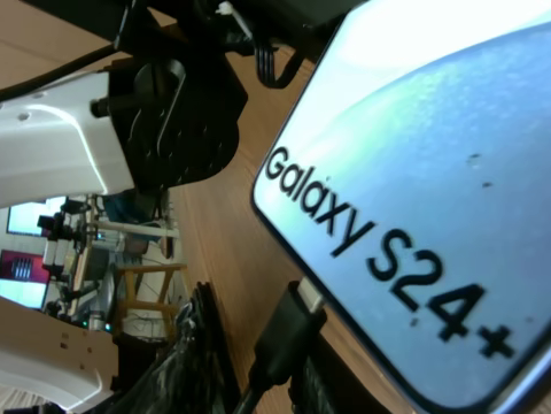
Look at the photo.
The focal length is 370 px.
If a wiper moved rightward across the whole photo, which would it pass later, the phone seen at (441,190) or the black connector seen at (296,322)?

the phone

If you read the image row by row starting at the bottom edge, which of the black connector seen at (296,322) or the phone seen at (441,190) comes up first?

the black connector

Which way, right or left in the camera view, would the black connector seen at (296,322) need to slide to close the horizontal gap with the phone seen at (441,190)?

right

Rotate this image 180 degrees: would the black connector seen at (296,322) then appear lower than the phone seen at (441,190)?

no

